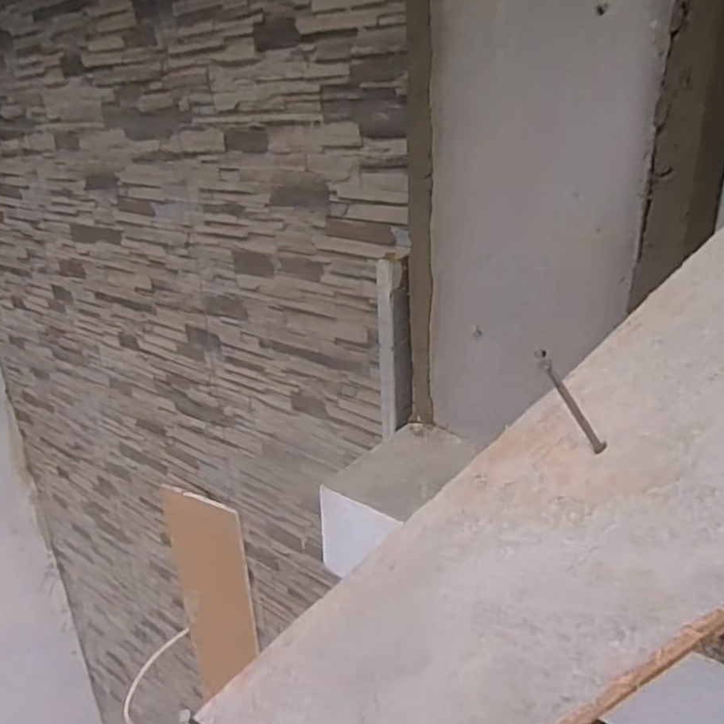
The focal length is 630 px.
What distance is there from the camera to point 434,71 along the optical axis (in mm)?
447

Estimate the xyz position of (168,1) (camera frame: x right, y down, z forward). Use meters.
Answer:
(-0.212, -0.392, 0.686)

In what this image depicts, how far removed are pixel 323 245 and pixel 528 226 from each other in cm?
26.7

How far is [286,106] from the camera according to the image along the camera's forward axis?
0.631 meters

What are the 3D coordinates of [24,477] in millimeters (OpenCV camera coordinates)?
(-807, 276, 1475)

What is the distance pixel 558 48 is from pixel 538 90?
2.5 cm

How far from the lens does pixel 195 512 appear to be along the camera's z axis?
1.070 meters

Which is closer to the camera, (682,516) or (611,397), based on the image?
(682,516)

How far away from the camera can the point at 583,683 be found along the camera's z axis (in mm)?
181

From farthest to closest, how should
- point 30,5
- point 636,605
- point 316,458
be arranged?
1. point 30,5
2. point 316,458
3. point 636,605

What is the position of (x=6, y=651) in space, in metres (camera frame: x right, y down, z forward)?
(-0.890, 0.725, 1.537)

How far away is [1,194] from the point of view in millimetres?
1119

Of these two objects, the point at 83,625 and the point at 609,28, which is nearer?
the point at 609,28

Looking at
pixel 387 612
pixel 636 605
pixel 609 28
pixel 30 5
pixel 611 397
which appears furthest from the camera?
pixel 30 5

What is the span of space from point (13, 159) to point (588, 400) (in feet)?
3.643

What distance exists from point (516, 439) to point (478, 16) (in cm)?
30.2

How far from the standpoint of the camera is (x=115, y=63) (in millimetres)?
786

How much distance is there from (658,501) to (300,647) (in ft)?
0.559

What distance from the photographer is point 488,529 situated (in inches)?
9.35

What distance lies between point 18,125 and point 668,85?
989mm

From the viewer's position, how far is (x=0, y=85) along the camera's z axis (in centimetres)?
100.0

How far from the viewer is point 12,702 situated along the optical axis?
1.563 meters

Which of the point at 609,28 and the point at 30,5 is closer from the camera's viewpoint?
the point at 609,28
